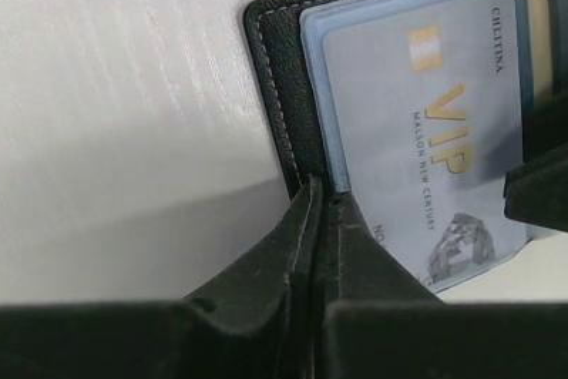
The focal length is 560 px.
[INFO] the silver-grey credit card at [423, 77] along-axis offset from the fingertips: 0.025 m
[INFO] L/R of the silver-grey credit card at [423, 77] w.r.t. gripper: Right
